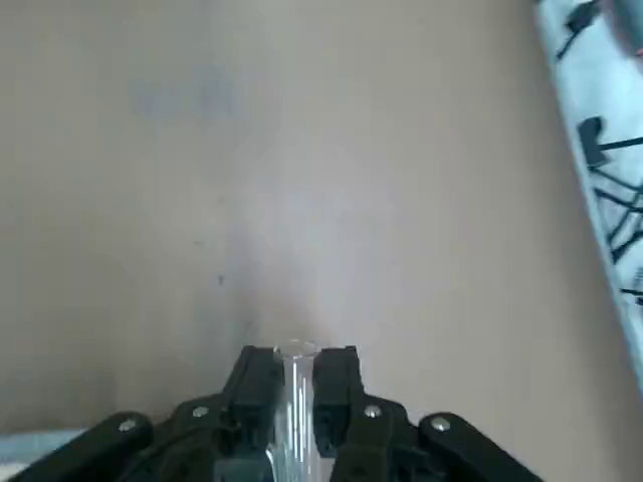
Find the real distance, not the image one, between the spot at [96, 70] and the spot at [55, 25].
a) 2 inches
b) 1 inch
a)

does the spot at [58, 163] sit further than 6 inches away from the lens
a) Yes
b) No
a)

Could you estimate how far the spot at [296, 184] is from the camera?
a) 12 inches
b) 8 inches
a)

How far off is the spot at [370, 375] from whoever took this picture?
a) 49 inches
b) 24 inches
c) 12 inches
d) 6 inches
c)

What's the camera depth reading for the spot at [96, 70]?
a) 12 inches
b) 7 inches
a)

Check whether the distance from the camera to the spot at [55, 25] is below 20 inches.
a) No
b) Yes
b)

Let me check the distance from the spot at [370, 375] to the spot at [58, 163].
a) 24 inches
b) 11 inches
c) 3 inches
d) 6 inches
b)

